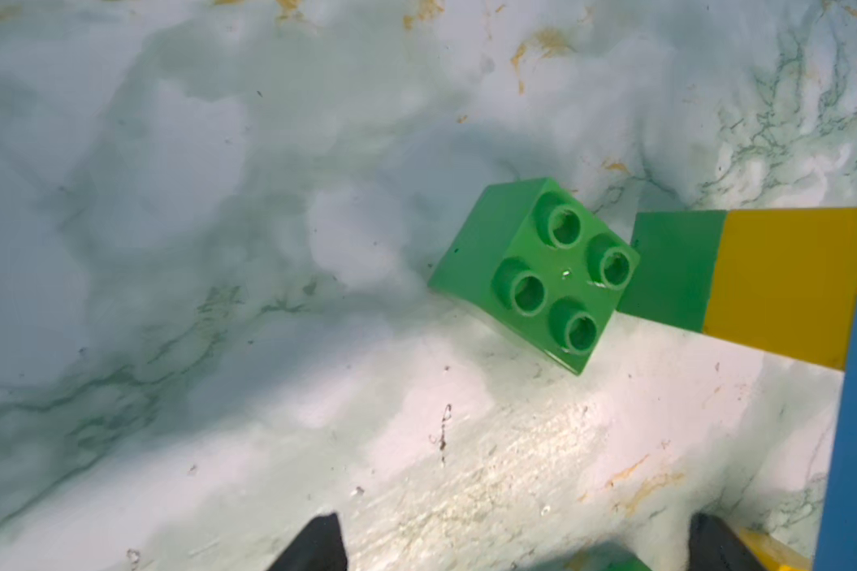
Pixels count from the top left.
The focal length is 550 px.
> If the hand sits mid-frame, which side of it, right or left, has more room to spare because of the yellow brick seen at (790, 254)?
Left.
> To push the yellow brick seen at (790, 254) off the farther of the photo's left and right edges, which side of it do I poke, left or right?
Right.
